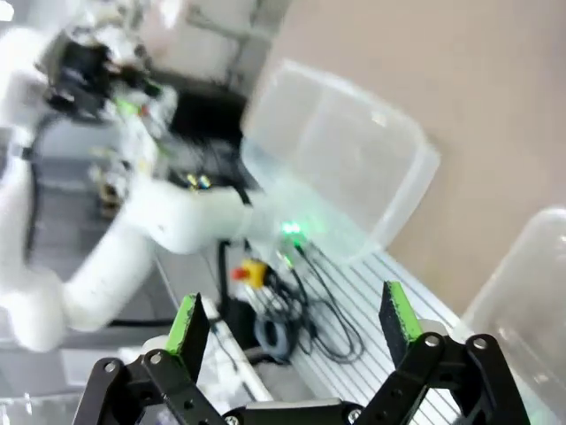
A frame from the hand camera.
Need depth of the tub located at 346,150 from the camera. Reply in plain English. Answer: Looks like 53.3 cm.
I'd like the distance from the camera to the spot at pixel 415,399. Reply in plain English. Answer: About 7.3 cm.
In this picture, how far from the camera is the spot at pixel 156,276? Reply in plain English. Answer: Roughly 375.0 cm from the viewpoint.
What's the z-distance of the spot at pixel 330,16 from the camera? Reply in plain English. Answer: Close to 56.7 cm.
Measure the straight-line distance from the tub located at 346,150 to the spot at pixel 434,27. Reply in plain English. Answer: Straight line: 25.9 cm.
